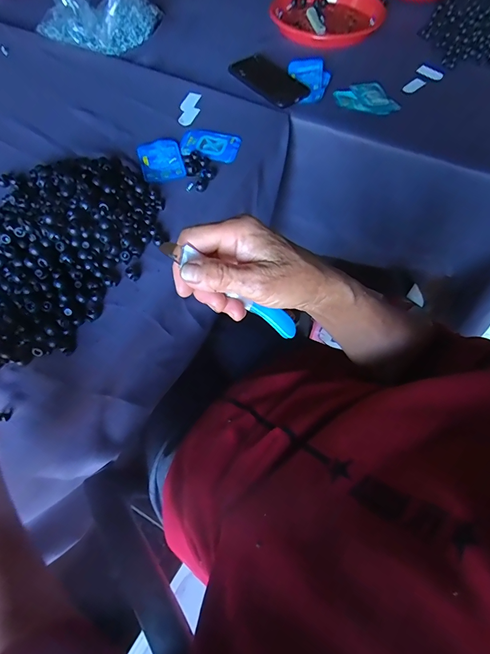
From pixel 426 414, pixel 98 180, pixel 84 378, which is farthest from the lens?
pixel 98 180

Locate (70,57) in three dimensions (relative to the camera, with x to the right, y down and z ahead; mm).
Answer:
(-333, -511, 735)

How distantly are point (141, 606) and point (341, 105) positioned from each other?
81.0 cm

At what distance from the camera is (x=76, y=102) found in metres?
0.666

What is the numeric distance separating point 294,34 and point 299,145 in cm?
28.5

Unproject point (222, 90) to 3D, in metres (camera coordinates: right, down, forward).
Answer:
(-0.039, -0.423, 0.681)

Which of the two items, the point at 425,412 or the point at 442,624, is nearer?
the point at 442,624

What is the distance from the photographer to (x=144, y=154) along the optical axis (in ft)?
1.965

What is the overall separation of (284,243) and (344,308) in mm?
77

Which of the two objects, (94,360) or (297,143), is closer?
(94,360)

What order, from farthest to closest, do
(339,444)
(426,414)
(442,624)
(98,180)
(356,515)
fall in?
(98,180) > (339,444) > (426,414) > (356,515) > (442,624)

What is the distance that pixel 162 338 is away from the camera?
1.705 feet

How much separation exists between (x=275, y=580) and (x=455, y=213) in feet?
2.260

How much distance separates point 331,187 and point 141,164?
1.198 ft

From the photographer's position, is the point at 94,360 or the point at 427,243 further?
the point at 427,243

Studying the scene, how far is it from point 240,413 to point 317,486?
0.144m

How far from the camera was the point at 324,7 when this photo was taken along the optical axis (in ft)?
2.845

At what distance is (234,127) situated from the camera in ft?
2.082

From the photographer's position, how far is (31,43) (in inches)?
29.85

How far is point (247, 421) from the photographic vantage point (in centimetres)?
35.3

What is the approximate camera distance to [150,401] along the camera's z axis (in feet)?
1.651

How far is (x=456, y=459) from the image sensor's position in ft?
0.635

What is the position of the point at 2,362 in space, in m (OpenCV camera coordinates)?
(-0.279, 0.043, 0.417)
